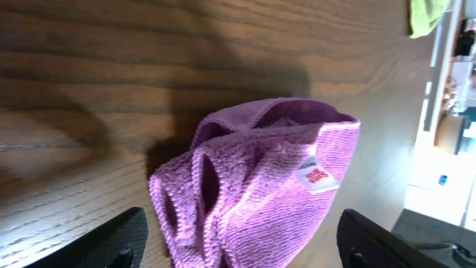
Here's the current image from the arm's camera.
The side-to-side move that centers the gripper on the small white tag at column 316, row 179 is four centimetres to the right.
The forward distance from the fingertips along the approach axis to the small white tag at column 316, row 179 is four centimetres.
The Euclidean distance from the gripper fingertips to the cloth at column 240, row 215 is four centimetres.
